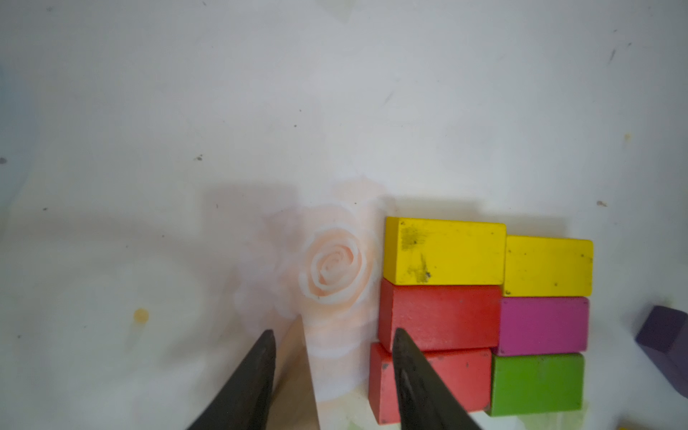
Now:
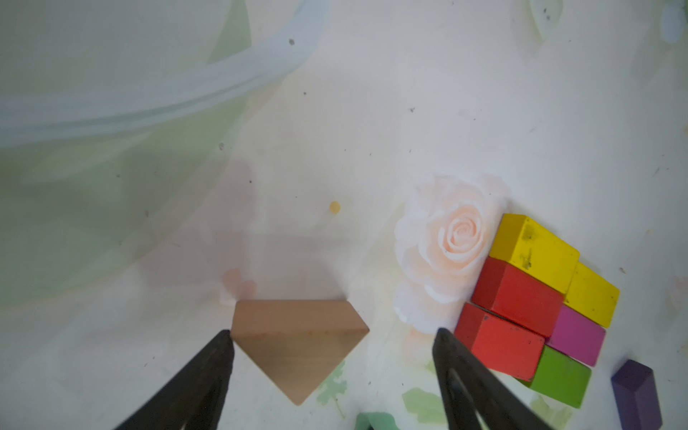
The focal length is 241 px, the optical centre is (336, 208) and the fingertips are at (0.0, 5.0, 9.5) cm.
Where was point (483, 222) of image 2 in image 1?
[360, 240]
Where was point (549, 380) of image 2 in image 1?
[518, 396]
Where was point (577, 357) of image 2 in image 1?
[552, 350]
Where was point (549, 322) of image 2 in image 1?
[489, 328]
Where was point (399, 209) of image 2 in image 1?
[231, 278]
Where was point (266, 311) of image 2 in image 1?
out of view
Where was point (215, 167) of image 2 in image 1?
out of view
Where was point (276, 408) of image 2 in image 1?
out of view
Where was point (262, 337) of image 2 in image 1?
out of view
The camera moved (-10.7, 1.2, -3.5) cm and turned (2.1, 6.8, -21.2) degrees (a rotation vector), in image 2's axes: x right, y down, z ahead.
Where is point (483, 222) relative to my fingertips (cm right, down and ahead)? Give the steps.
In image 1: (360, 240)
Lens distortion: small
Corrected for the turn = (360, 240) rotated by (-2.1, -6.8, 21.2) degrees = (317, 250)
Shift in x = 317 − 483 = -166 px
Pixels from centre = 317 − 336 = -19 px
Depth = (focal length × move right − pixels from centre × move ahead) / shift = (241 × (-10.7) − (-19) × (-3.5)) / (-166) = (-2578.7 − 66.5) / (-166) = -2645.2 / (-166) = 15.9 cm
Right of the camera = (x − centre x) × depth / focal length = (483 − 336) × 15.9 / 241 = 9.7 cm
Down from the camera = (y − centre y) × depth / focal length = (222 − 208) × 15.9 / 241 = 0.9 cm
Offset = (right, down, depth) − fingertips = (9.7, 0.9, 15.9) − (0.0, 5.0, 9.5) = (9.7, -4.1, 6.4) cm
Would the fingertips close on that exact spot? no
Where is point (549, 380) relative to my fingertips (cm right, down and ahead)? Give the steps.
In image 1: (518, 396)
Lens distortion: small
Corrected for the turn = (518, 396) rotated by (-2.1, -6.8, 21.2) degrees = (405, 445)
Shift in x = 405 − 549 = -144 px
Pixels from centre = 405 − 336 = 69 px
Depth = (focal length × move right − pixels from centre × move ahead) / shift = (241 × (-10.7) − 69 × (-3.5)) / (-144) = (-2578.7 − (-241.5)) / (-144) = -2337.2 / (-144) = 16.2 cm
Right of the camera ≈ 14.3 cm
Down from the camera ≈ 10.9 cm
Offset = (right, down, depth) − fingertips = (14.3, 10.9, 16.2) − (0.0, 5.0, 9.5) = (14.3, 5.9, 6.7) cm
Would the fingertips close on that exact spot? no
